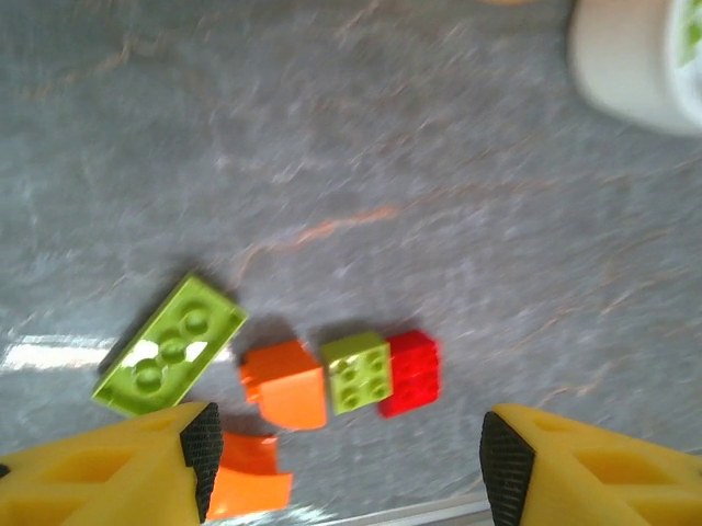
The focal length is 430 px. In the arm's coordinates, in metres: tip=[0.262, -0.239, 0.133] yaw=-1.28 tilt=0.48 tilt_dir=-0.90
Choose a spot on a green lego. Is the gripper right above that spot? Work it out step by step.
Green lego: at (193, 323)
Where the gripper would land: (238, 275)
Error right in the image ≈ -0.023 m
Error up in the image ≈ -0.017 m
Image right, in the arm's axes = (cos(yaw), sin(yaw)) = (cos(-1.28), sin(-1.28)) = (0.287, -0.958)
Image up, in the arm's axes = (-sin(yaw), cos(yaw)) = (0.958, 0.287)
Move = error right × image right + error up × image up = -0.023 × (0.287, -0.958) + (-0.017) × (0.958, 0.287) = (-0.023, 0.017) m
Target = tip + move = (0.262, -0.239) + (-0.023, 0.017) = (0.239, -0.222) m
Distance to move = √((-0.023)² + 0.017²) = 0.029 m
Lined up (within 0.02 m)? 0.029 ≥ 0.02, so no
